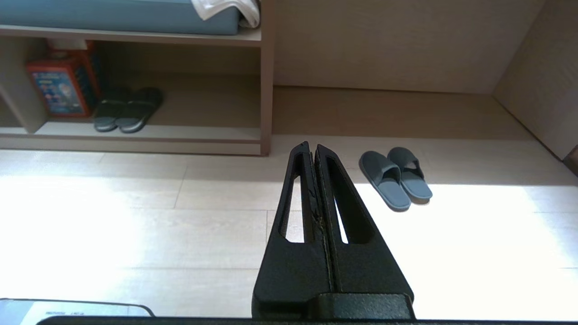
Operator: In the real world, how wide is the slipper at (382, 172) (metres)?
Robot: 0.108 m.
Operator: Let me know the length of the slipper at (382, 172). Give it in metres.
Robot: 0.255 m.
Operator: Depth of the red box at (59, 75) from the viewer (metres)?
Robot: 0.967 m.
